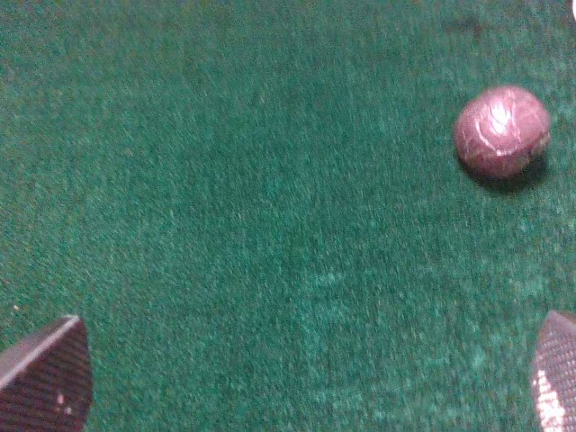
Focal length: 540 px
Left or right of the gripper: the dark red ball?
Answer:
right
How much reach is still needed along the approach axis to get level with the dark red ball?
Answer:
24.6 centimeters
